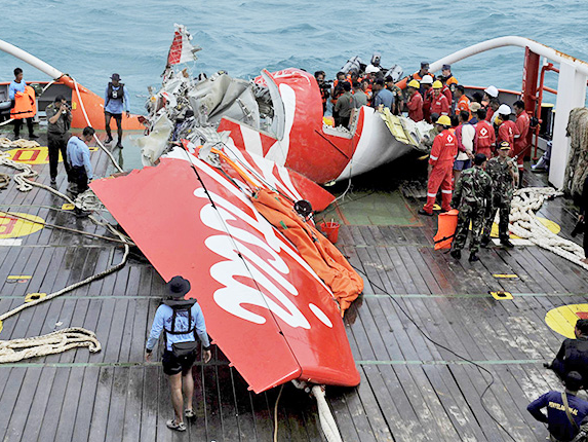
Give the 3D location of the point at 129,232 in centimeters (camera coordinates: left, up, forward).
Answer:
(191, -14, 860)

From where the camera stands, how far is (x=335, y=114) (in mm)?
14771

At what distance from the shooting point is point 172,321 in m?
6.22

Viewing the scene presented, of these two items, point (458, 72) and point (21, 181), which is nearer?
point (21, 181)

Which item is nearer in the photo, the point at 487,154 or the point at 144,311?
the point at 144,311

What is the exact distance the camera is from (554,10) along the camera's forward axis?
2026 inches

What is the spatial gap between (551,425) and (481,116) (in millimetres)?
7315

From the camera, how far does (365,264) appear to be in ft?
33.8

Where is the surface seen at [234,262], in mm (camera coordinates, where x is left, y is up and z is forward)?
(626, -437, 7766)

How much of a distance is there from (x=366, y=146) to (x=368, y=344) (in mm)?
5330

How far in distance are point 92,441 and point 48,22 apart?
4550 cm

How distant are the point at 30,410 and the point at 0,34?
41764 millimetres

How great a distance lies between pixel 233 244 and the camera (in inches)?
318

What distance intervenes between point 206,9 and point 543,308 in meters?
46.2

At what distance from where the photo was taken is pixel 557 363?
754 cm

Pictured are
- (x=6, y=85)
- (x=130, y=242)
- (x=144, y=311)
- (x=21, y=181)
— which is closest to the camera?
(x=144, y=311)

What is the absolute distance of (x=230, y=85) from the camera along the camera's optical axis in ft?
38.1

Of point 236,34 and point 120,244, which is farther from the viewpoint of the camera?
point 236,34

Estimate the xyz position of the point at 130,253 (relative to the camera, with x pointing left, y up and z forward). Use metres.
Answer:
(2.25, -0.45, 10.19)

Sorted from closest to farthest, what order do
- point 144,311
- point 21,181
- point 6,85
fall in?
point 144,311, point 21,181, point 6,85

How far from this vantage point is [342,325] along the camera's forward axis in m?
7.98

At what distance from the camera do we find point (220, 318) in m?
7.01

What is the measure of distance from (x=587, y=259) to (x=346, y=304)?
370 cm
